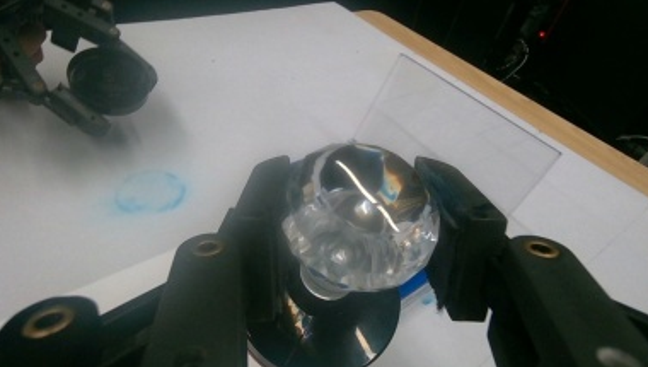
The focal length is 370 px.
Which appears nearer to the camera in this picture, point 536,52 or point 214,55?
point 214,55

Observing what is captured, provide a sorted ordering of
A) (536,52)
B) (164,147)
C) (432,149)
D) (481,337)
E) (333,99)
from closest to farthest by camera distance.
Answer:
(481,337) → (432,149) → (164,147) → (333,99) → (536,52)

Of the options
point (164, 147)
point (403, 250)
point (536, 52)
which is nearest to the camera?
point (403, 250)

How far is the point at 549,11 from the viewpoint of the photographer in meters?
1.704

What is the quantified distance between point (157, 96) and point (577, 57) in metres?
1.914

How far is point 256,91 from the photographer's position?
1.284 ft

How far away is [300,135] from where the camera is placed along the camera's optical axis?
1.135ft

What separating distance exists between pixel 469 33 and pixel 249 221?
1.627 metres

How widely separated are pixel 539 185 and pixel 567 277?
0.322 meters

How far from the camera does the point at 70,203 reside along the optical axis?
25.5 cm

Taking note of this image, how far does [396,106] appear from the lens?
297 mm

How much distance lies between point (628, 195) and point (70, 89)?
0.479m

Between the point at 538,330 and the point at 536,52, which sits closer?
the point at 538,330

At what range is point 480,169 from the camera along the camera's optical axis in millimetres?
260

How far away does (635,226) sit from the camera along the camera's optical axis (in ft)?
1.055

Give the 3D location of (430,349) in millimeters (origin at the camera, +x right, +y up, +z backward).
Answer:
(62, -97, -218)

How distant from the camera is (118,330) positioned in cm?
6.3

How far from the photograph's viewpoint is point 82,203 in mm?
257

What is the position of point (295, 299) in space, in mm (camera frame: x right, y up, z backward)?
(-7, -29, -94)

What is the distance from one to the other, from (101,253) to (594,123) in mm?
1944

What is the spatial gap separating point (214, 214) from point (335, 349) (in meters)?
0.191

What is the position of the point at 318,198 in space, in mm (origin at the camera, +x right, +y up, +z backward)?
(-1, -3, -83)

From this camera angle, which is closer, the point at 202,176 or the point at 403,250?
the point at 403,250
